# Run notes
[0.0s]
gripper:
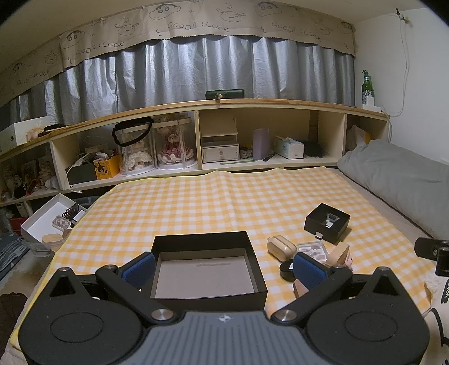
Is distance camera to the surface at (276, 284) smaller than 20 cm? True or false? false
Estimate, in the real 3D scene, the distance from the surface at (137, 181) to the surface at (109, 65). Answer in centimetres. about 73.7 cm
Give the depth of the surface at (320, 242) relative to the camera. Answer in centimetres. about 48.5 cm
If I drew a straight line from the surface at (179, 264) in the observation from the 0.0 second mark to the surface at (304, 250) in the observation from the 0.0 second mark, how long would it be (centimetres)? about 29.2 cm
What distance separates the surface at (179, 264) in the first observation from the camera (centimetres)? about 44.4 cm
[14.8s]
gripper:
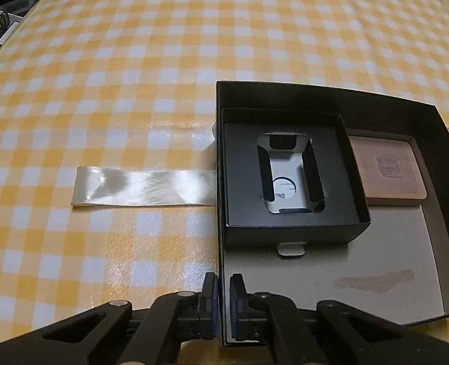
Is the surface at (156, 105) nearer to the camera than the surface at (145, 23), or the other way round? the surface at (156, 105)
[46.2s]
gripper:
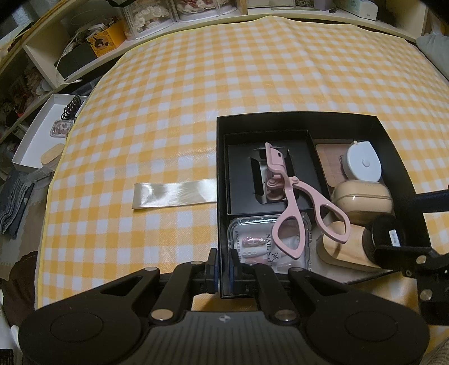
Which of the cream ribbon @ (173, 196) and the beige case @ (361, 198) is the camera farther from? the cream ribbon
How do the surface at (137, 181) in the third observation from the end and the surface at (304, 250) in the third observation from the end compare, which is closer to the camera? the surface at (304, 250) in the third observation from the end
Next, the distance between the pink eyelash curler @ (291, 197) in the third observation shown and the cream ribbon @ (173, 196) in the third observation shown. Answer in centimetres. about 13.8 cm
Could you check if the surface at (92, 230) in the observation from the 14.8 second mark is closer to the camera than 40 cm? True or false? true
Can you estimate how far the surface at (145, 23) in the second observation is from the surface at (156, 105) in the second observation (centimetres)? about 14.4 cm
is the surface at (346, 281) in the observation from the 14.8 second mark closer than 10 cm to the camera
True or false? false
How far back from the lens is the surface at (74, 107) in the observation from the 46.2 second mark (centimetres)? about 52.3 cm
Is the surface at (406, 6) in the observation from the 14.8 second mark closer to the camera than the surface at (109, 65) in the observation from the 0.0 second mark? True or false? true
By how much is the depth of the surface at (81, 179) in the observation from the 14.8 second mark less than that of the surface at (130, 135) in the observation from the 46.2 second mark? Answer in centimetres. 6.4 cm
